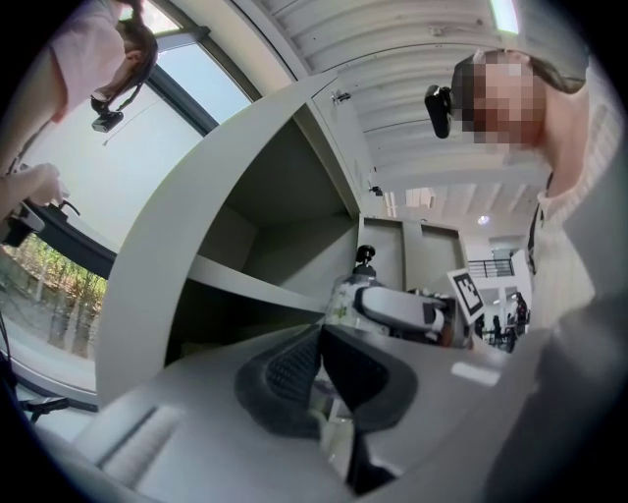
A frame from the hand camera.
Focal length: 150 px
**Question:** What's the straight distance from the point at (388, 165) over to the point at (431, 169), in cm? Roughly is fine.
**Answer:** 50 cm or so.

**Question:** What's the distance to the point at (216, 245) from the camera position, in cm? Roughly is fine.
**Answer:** 41 cm.

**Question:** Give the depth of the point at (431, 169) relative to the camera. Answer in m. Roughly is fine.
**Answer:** 1.26 m, roughly.

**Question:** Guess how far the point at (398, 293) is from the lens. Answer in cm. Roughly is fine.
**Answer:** Approximately 11 cm.

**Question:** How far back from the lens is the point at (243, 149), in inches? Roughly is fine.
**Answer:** It's 3 in away.

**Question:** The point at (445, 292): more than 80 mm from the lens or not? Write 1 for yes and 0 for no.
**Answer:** 1

